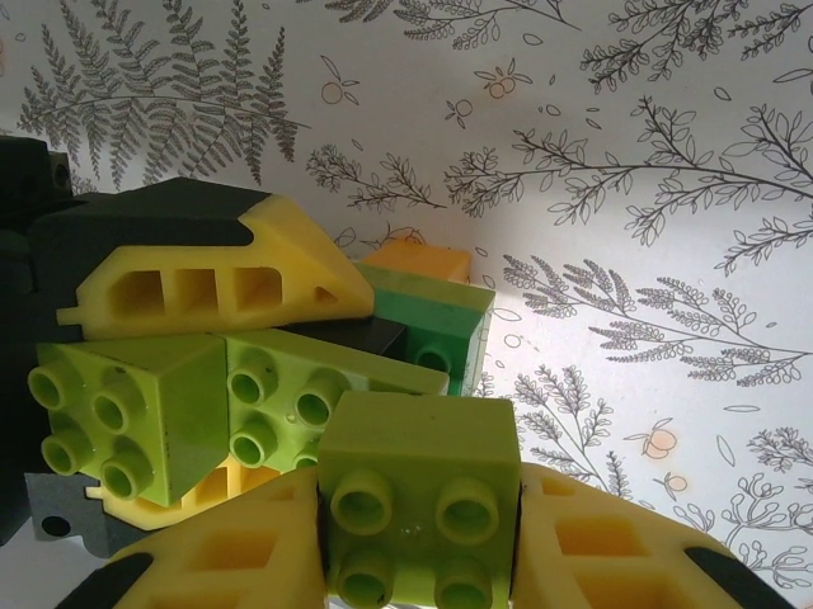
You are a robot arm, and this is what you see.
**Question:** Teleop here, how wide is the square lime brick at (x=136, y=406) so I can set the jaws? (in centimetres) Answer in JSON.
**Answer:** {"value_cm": 3.5}

